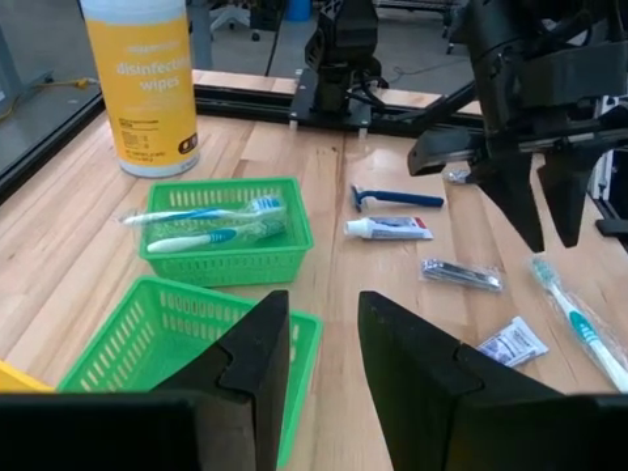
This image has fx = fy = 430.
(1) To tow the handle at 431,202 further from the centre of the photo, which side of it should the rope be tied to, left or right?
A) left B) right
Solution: B
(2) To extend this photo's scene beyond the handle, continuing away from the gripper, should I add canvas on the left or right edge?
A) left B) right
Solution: B
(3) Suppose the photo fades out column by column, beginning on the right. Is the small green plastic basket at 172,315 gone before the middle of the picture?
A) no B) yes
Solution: A
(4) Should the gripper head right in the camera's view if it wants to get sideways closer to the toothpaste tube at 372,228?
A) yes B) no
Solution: A
